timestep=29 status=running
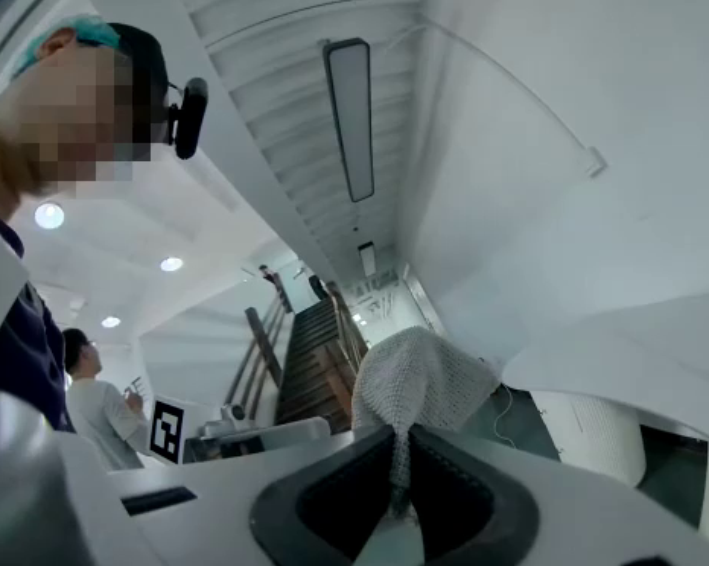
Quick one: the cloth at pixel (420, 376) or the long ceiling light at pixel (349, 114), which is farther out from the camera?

The long ceiling light

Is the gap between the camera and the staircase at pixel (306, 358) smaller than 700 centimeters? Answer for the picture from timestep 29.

Yep

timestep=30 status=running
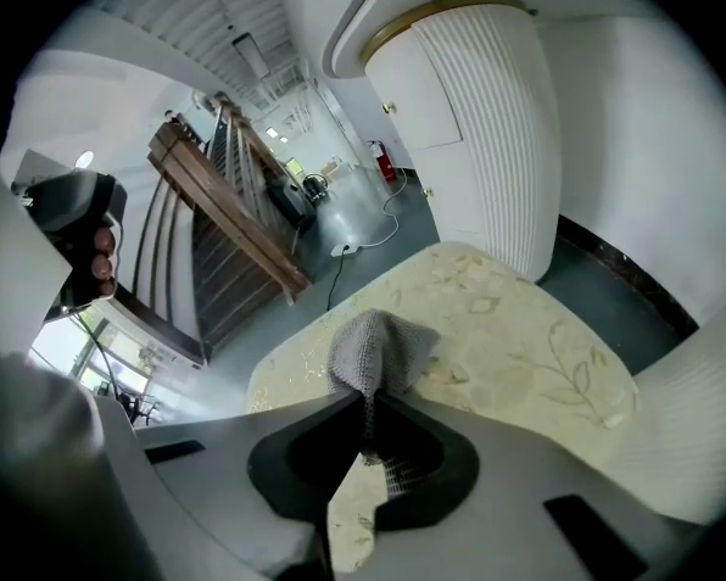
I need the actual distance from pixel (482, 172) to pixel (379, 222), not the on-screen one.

110 centimeters

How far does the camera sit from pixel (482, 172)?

29 centimeters

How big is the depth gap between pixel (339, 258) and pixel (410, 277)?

108 centimeters

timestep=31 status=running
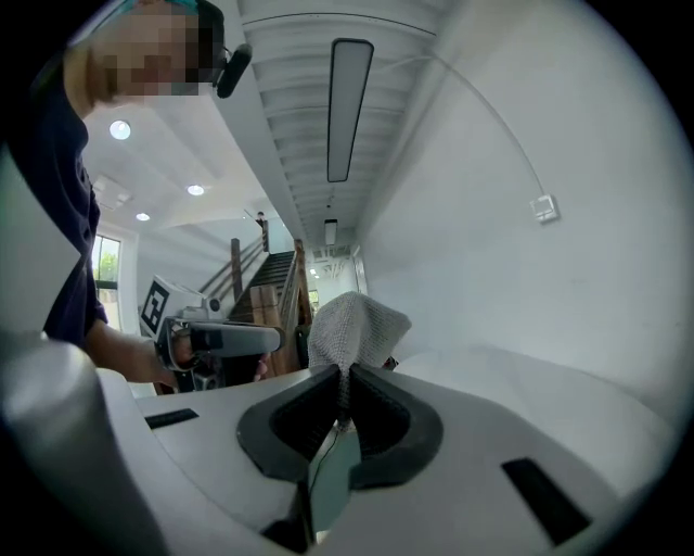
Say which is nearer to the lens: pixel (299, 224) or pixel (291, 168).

Pixel (291, 168)

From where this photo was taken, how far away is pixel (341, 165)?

123 centimeters

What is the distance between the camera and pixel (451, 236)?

91 centimeters

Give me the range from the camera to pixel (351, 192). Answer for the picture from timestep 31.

223 centimeters

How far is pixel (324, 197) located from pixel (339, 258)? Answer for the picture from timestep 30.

232 centimeters

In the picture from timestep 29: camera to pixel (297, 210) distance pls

213 centimeters

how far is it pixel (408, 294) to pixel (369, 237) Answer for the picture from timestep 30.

113 centimeters

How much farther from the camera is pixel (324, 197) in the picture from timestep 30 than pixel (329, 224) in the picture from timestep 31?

55 centimeters

